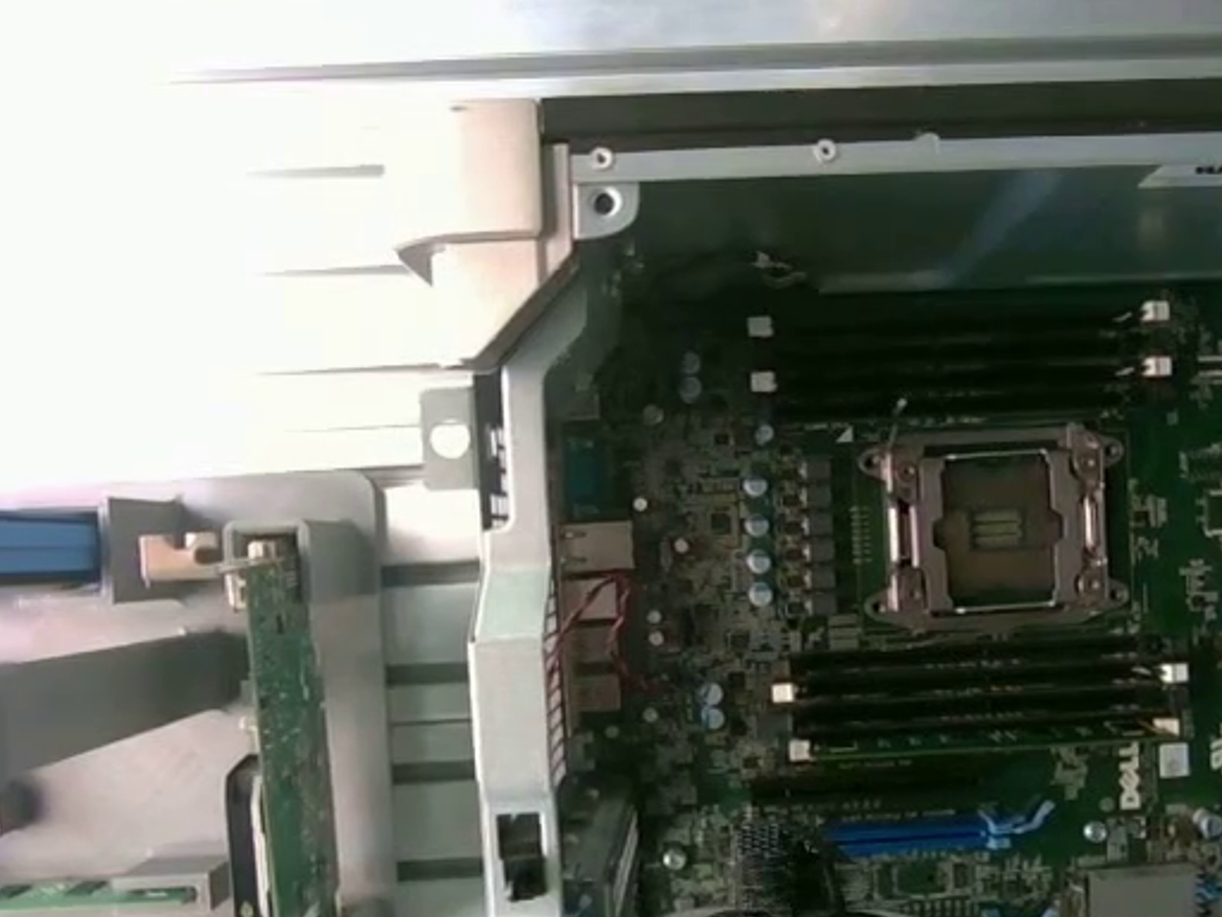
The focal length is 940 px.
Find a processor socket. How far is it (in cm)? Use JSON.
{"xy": [994, 514], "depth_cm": 36.1}
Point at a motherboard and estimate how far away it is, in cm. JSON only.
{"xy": [958, 614], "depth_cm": 35.9}
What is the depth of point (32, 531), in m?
0.294
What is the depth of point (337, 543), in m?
0.345
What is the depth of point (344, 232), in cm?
36.7
